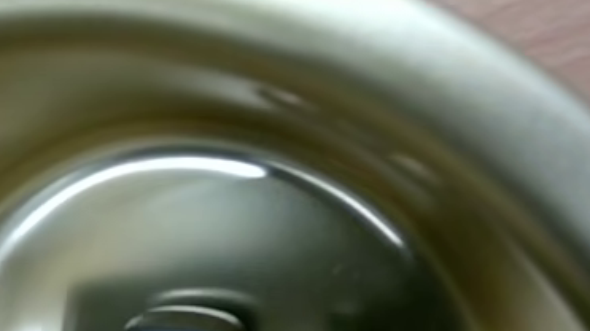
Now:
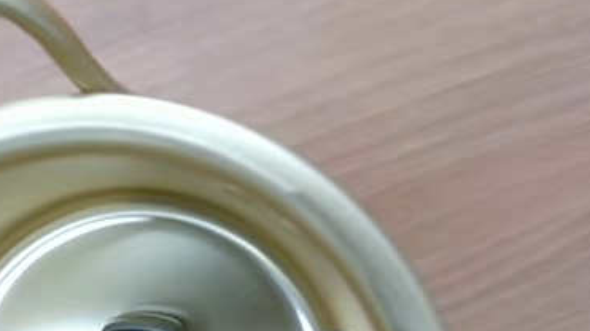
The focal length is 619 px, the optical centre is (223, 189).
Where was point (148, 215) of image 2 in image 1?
[192, 156]
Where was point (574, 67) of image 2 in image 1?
out of view
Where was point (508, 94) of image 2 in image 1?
out of view
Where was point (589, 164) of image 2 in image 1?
out of view
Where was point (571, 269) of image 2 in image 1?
out of view
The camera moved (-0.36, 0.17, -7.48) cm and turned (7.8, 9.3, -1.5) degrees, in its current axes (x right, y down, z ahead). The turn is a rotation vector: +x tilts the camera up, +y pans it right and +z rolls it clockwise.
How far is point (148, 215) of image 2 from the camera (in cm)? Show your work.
In image 1: (192, 156)
Lens distortion: small
Without the rotation = (192, 156) rotated by (-7.8, -9.3, 1.5) degrees = (89, 239)
Parallax in x = 89 − 148 = -59 px
Pixels from centre = 89 − 223 = -134 px
Depth = (focal length × move right − pixels from centre × move ahead) ÷ parallax = (619 × (-0.36) − (-134) × (-7.48)) ÷ (-59) = (-222.84 − 1002.32) ÷ (-59) = -1225.16 ÷ (-59) = 20.8 cm
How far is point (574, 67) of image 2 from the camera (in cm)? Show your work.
In image 1: out of view, so can't triangulate
Estimated depth ≈ 20.7 cm
